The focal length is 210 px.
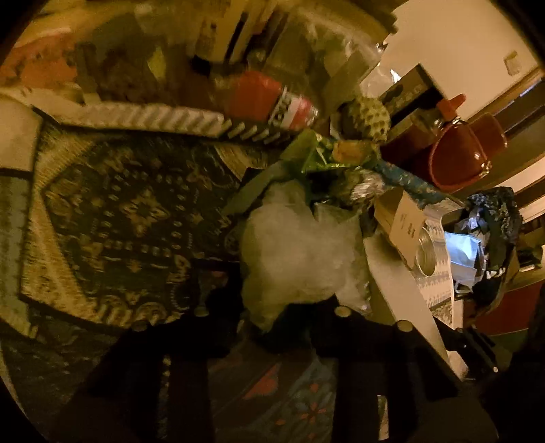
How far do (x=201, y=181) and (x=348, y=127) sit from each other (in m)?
0.19

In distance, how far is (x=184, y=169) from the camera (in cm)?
15.4

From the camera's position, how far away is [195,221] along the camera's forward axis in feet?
0.48

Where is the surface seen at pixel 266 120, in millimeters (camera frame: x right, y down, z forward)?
(-5, -78, 152)

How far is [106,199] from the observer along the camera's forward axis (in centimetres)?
11.9

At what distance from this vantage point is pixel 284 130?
0.16 metres

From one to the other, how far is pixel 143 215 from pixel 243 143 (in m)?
0.09

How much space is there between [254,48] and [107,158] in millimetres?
212

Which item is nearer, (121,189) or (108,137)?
(108,137)

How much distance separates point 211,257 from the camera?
0.466 ft

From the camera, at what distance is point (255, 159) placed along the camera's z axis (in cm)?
18.2

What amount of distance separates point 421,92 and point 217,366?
0.39 meters

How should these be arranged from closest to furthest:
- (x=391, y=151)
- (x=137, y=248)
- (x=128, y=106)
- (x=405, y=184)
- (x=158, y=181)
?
(x=128, y=106) → (x=137, y=248) → (x=158, y=181) → (x=405, y=184) → (x=391, y=151)

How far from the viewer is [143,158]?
0.14 metres

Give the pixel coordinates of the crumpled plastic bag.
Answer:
[300,252]

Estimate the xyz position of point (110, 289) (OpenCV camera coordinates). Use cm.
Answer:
(-10.9, 4.7, 10.3)

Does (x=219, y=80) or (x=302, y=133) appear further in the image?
(x=302, y=133)

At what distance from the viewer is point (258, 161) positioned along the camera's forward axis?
0.600 feet
